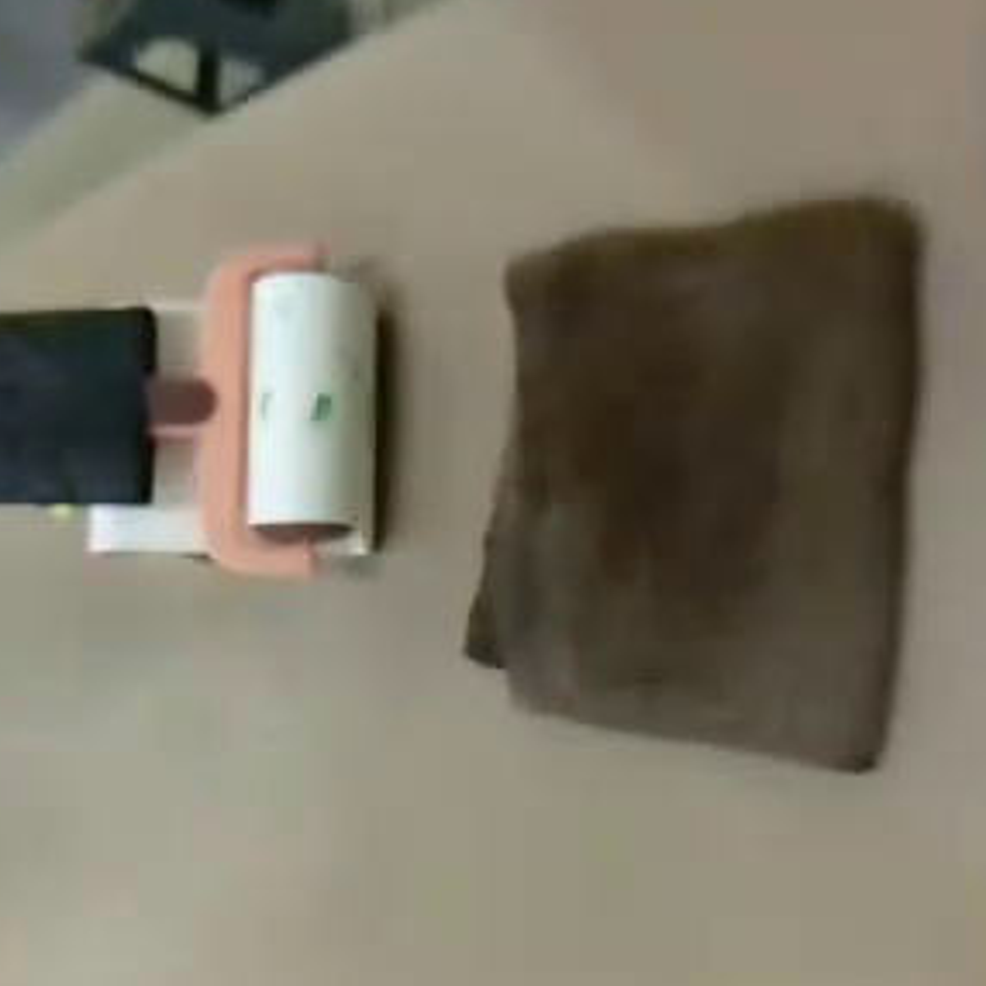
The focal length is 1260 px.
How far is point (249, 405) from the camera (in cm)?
48.4
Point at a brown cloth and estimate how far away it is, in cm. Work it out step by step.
Location: (694, 539)
Edges: (672, 737), (729, 226)
Size in pixels = √((729 - 672)² + (737 - 226)²) = 514 px
Physical size ≈ 16.3 cm
Depth = focal length × physical size / size in pixels = 1260 × 16.3 / 514 = 40.0 cm
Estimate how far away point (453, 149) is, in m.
0.482
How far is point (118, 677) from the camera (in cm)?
68.0
